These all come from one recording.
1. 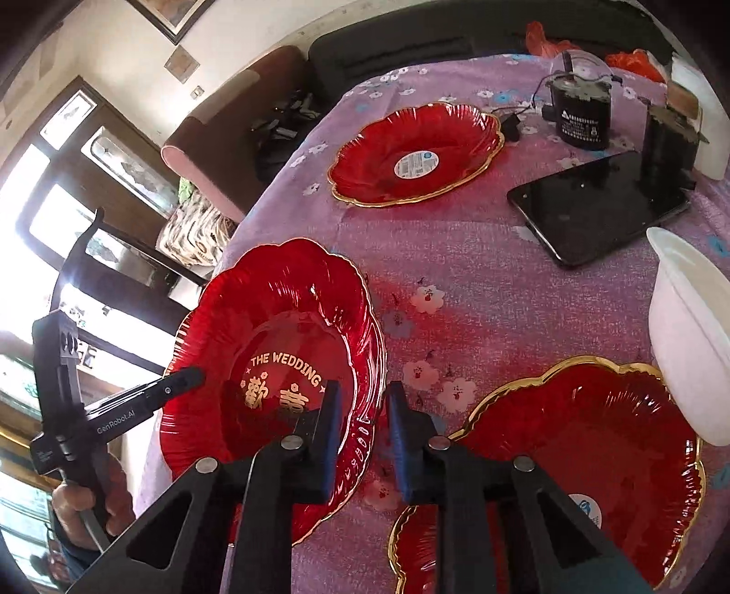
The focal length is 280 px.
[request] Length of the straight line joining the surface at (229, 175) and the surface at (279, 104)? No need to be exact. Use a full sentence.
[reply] The surface at (229, 175) and the surface at (279, 104) sit about 0.44 metres from each other.
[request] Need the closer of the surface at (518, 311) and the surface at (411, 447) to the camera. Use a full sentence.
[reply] Of the surface at (518, 311) and the surface at (411, 447), the one in front from the camera's view is the surface at (411, 447).
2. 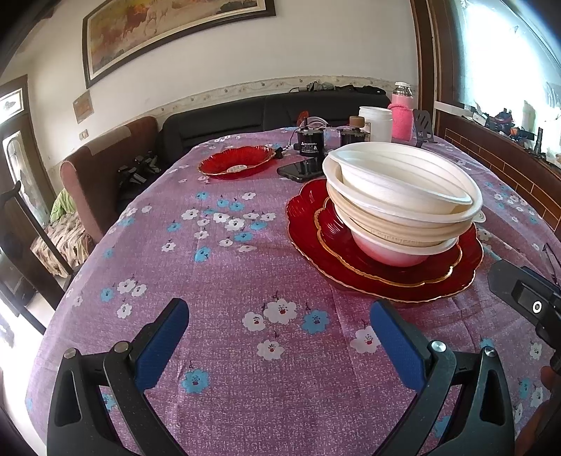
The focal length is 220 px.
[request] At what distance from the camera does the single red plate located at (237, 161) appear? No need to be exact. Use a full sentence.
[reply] The single red plate located at (237, 161) appears at a camera distance of 0.46 metres.
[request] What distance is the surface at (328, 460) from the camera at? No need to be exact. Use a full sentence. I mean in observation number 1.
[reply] The surface at (328, 460) appears at a camera distance of 0.08 metres.
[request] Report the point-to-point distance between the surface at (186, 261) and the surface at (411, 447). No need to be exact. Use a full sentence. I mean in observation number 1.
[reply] The real-world distance between the surface at (186, 261) and the surface at (411, 447) is approximately 2.37 metres.
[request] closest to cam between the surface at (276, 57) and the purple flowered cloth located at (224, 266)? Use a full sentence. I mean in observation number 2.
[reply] In the depth comparison of the surface at (276, 57) and the purple flowered cloth located at (224, 266), the closer one is the purple flowered cloth located at (224, 266).
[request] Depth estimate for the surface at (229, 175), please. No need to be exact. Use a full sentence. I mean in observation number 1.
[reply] By my estimate, the surface at (229, 175) is 1.01 metres from the camera.
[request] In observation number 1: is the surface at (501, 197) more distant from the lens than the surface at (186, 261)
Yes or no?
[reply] No
